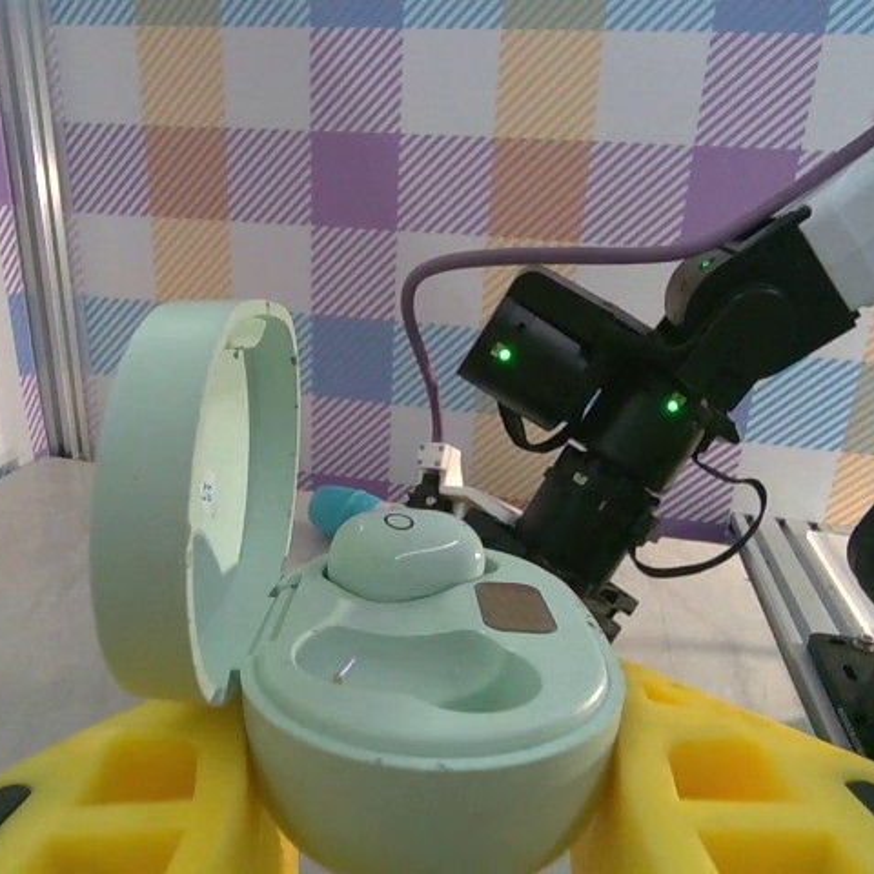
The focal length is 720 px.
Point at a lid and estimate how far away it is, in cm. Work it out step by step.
Pixel: (193, 501)
Edges: (174, 698), (212, 303)
Apparent size = sqrt((212 - 174)^2 + (698 - 303)^2) = 397 px
Real size: about 3.6 cm
Distance = focal length * real size / apparent size = 720 * 3.6 / 397 = 6.5 cm
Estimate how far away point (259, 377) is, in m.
0.10
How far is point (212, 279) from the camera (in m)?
0.75
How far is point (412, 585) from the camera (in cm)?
8.7
